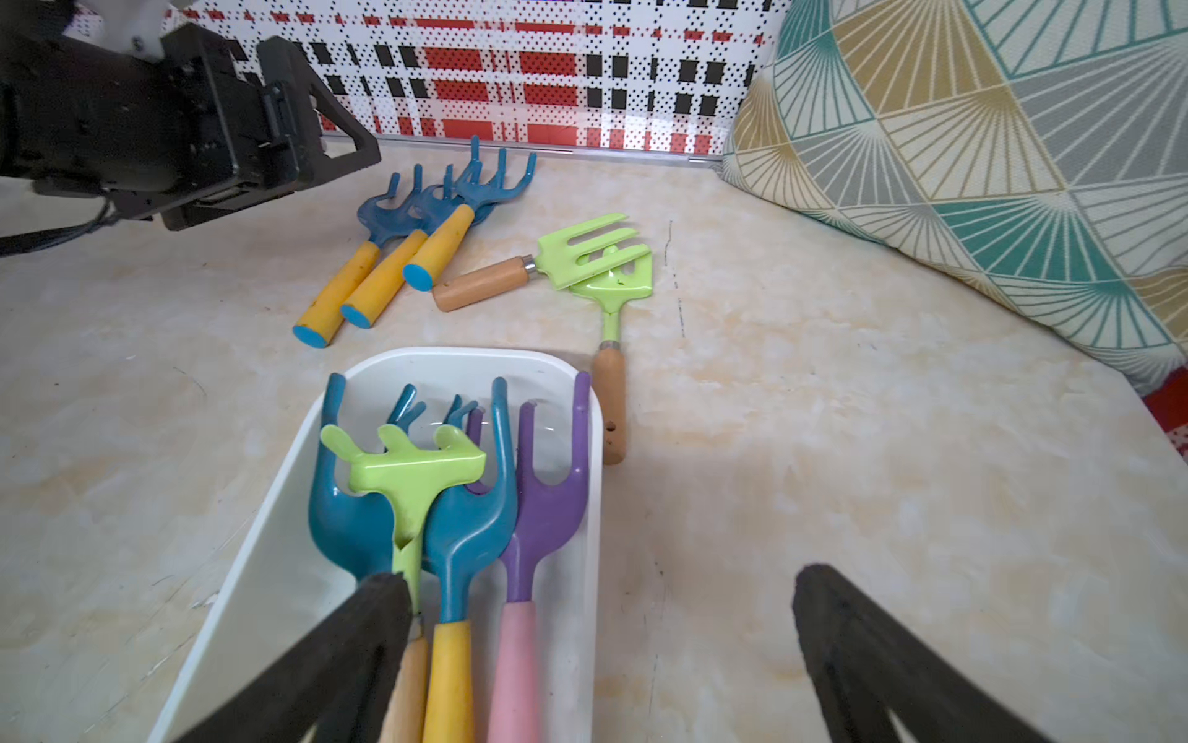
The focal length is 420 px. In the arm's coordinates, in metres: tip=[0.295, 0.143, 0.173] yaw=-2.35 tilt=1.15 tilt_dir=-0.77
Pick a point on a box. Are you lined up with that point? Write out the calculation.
Box: pixel (449, 356)
Going straight down, the gripper lands at: (602, 677)
Error right in the image ≈ -0.095 m
Error up in the image ≈ 0.146 m
Image right, in the arm's axes = (cos(yaw), sin(yaw)) = (cos(-2.35), sin(-2.35)) = (-0.703, -0.711)
Image up, in the arm's axes = (-sin(yaw), cos(yaw)) = (0.711, -0.703)
Move = error right × image right + error up × image up = -0.095 × (-0.703, -0.711) + 0.146 × (0.711, -0.703) = (0.171, -0.035) m
Goal = tip + move = (0.295, 0.143) + (0.171, -0.035) = (0.466, 0.108) m
Length of the move = √(0.171² + (-0.035)²) = 0.175 m
Lined up (within 0.02 m)? 0.175 ≥ 0.02, so no
